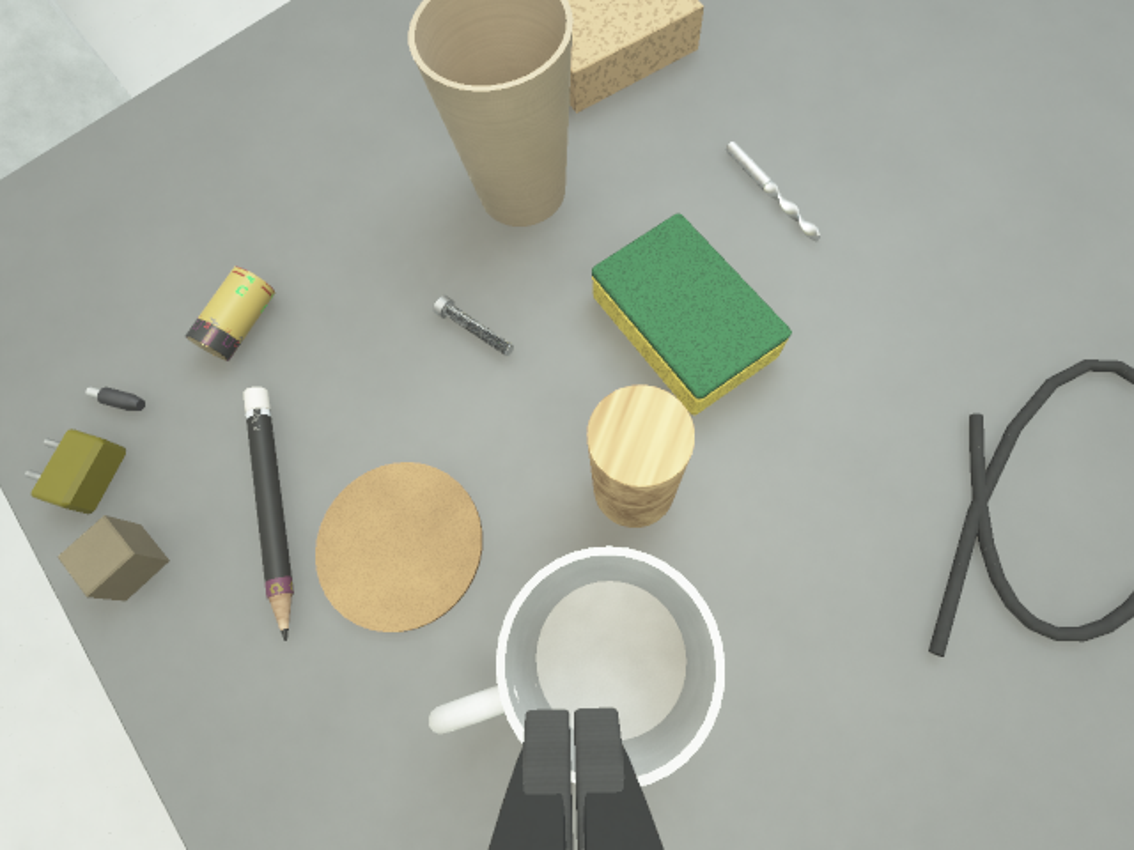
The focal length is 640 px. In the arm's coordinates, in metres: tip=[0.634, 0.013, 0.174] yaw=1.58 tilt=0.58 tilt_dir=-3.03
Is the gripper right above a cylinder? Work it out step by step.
Cylinder: pixel (638, 454)
Where the gripper would land: (597, 689)
Error right in the picture ≈ 0.022 m
Error up in the picture ≈ 0.090 m
Picture right, in the arm's axes = (cos(yaw), sin(yaw)) = (cos(1.58), sin(1.58)) = (-0.009, 1.000)
Picture up, in the arm's axes = (-sin(yaw), cos(yaw)) = (-1.000, -0.009)
Move = error right × picture right + error up × picture up = 0.022 × (-0.009, 1.000) + 0.090 × (-1.000, -0.009) = (-0.090, 0.021) m
Target = tip + move = (0.634, 0.013) + (-0.090, 0.021) = (0.544, 0.034) m
Distance to move = √((-0.090)² + 0.021²) = 0.092 m
Lined up (within 0.02 m)? 0.092 ≥ 0.02, so no
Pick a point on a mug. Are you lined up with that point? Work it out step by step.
Mug: pixel (608, 657)
Where the gripper would land: (597, 689)
Error right in the picture ≈ 0.006 m
Error up in the picture ≈ 0.014 m
Picture right, in the arm's axes = (cos(yaw), sin(yaw)) = (cos(1.58), sin(1.58)) = (-0.009, 1.000)
Picture up, in the arm's axes = (-sin(yaw), cos(yaw)) = (-1.000, -0.009)
Move = error right × picture right + error up × picture up = 0.006 × (-0.009, 1.000) + 0.014 × (-1.000, -0.009) = (-0.014, 0.006) m
Target = tip + move = (0.634, 0.013) + (-0.014, 0.006) = (0.620, 0.019) m
Distance to move = √((-0.014)² + 0.006²) = 0.015 m
Lined up (within 0.02 m)? 0.015 < 0.02, so yes
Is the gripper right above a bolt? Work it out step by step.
Bolt: pixel (470, 324)
Where the gripper would land: (597, 689)
Error right in the picture ≈ -0.065 m
Error up in the picture ≈ 0.197 m
Picture right, in the arm's axes = (cos(yaw), sin(yaw)) = (cos(1.58), sin(1.58)) = (-0.009, 1.000)
Picture up, in the arm's axes = (-sin(yaw), cos(yaw)) = (-1.000, -0.009)
Move = error right × picture right + error up × picture up = -0.065 × (-0.009, 1.000) + 0.197 × (-1.000, -0.009) = (-0.196, -0.067) m
Target = tip + move = (0.634, 0.013) + (-0.196, -0.067) = (0.438, -0.054) m
Distance to move = √((-0.196)² + (-0.067)²) = 0.207 m
Lined up (within 0.02 m)? 0.207 ≥ 0.02, so no
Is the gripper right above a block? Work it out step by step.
Block: pixel (112, 558)
Where the gripper would land: (597, 689)
Error right in the picture ≈ -0.237 m
Error up in the picture ≈ 0.066 m
Picture right, in the arm's axes = (cos(yaw), sin(yaw)) = (cos(1.58), sin(1.58)) = (-0.009, 1.000)
Picture up, in the arm's axes = (-sin(yaw), cos(yaw)) = (-1.000, -0.009)
Move = error right × picture right + error up × picture up = -0.237 × (-0.009, 1.000) + 0.066 × (-1.000, -0.009) = (-0.064, -0.238) m
Target = tip + move = (0.634, 0.013) + (-0.064, -0.238) = (0.570, -0.225) m
Distance to move = √((-0.064)² + (-0.238)²) = 0.246 m
Lined up (within 0.02 m)? 0.246 ≥ 0.02, so no
